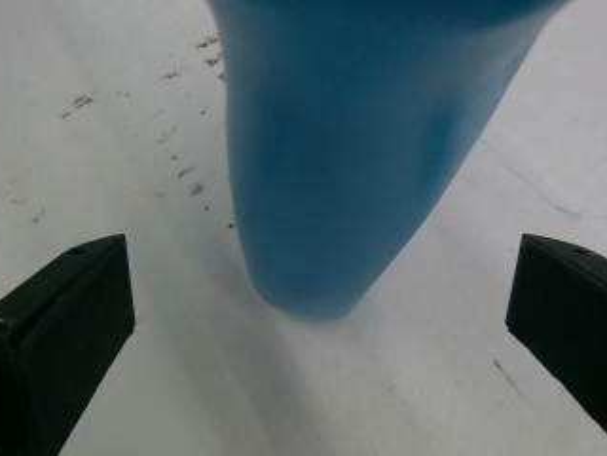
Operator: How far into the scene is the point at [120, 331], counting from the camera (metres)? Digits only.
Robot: 0.087
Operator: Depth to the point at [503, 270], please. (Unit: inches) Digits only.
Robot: 6.5
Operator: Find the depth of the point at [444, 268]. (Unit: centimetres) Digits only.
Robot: 16.5
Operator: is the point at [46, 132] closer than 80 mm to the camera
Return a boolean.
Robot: False
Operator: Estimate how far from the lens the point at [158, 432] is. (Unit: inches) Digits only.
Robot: 5.6
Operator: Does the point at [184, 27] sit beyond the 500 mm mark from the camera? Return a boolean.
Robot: False
